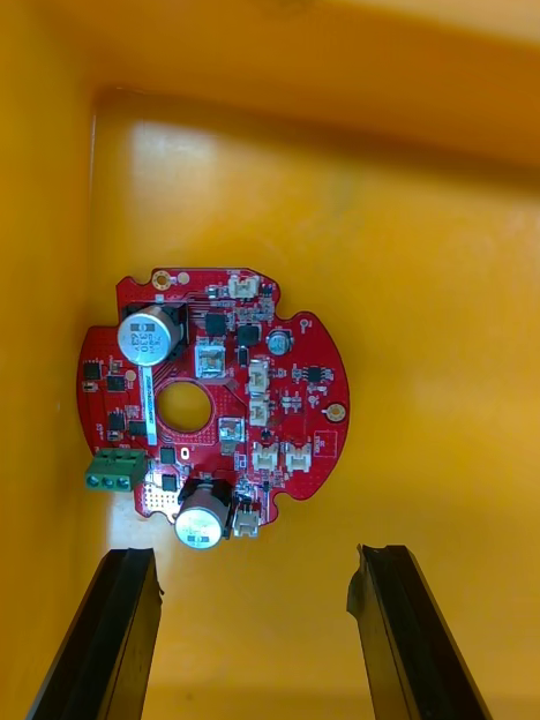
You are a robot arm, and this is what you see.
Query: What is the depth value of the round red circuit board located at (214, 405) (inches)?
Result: about 5.9 in
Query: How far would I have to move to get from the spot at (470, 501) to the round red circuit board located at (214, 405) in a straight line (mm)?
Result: about 110 mm
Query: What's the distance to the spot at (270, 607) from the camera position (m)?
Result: about 0.187 m
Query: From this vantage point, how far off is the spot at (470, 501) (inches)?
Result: about 7.1 in
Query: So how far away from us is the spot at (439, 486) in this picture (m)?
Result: about 0.177 m
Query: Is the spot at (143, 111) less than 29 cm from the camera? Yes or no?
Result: yes
